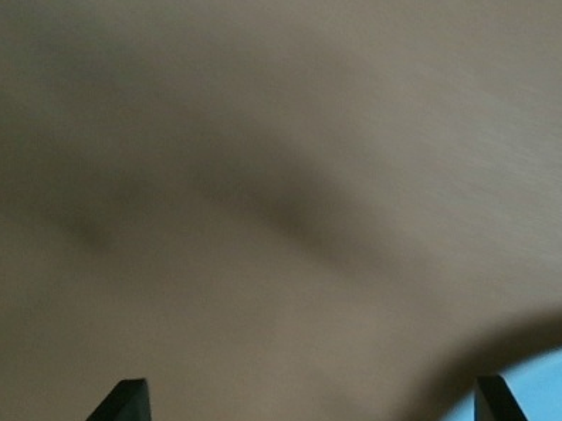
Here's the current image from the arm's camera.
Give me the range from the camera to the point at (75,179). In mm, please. 257 mm
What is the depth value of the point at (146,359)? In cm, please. 27.0 cm
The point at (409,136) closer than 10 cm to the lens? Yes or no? no
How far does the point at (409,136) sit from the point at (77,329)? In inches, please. 7.0 in
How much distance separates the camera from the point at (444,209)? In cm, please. 24.0 cm
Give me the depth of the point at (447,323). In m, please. 0.249 m
